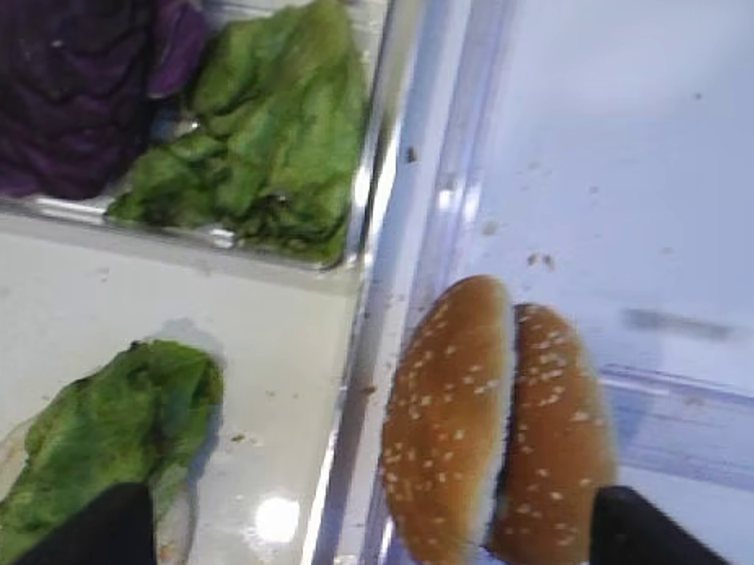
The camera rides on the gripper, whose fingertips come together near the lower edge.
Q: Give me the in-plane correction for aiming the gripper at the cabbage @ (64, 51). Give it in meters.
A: 0.108 m left, 0.061 m up
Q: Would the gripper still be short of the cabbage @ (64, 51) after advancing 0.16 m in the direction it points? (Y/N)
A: Y
